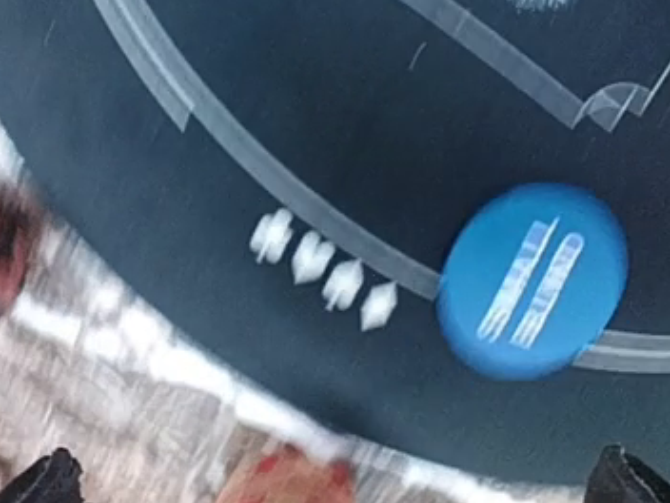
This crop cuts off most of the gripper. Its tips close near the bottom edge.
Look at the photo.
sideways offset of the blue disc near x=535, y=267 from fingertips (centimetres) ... right: 5
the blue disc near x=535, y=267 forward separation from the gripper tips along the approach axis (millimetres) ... 70
